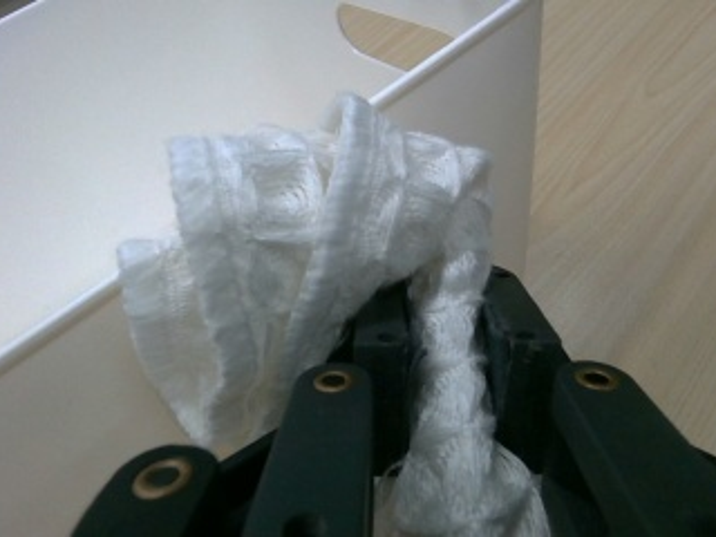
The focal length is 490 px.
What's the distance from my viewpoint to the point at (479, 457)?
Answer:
Depth: 7.2 cm.
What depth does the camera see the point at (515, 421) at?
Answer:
Its depth is about 7.5 cm.
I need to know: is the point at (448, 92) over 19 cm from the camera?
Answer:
No.
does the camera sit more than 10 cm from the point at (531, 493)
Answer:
No.
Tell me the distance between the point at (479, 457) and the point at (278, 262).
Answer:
roughly 4.4 cm
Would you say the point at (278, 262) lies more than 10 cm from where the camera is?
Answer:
No.
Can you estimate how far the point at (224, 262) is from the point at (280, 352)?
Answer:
Around 1.9 cm.
